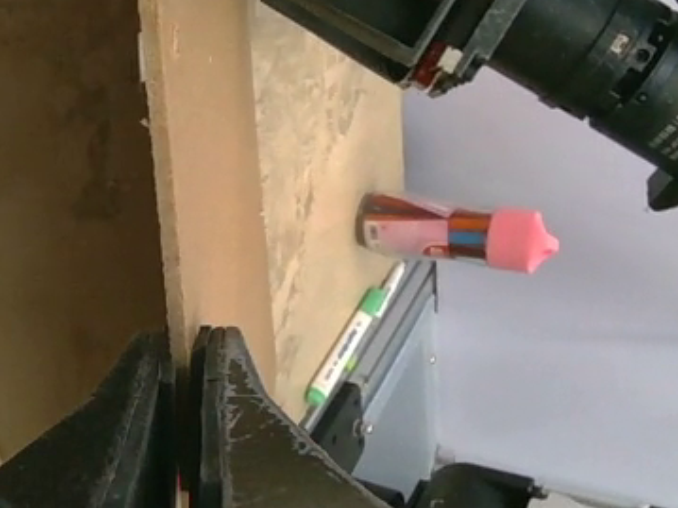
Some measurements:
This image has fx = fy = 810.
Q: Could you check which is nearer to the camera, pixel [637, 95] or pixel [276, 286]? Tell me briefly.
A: The nearer one is pixel [637, 95].
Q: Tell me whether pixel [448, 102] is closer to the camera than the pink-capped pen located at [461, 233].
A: no
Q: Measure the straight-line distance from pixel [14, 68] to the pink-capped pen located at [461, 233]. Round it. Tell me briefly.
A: Looks like 36cm.
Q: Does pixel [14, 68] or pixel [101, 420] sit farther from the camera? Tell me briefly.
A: It would be pixel [14, 68].
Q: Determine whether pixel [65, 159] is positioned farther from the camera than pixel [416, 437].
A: no
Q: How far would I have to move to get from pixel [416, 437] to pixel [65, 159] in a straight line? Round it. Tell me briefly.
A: approx 58cm
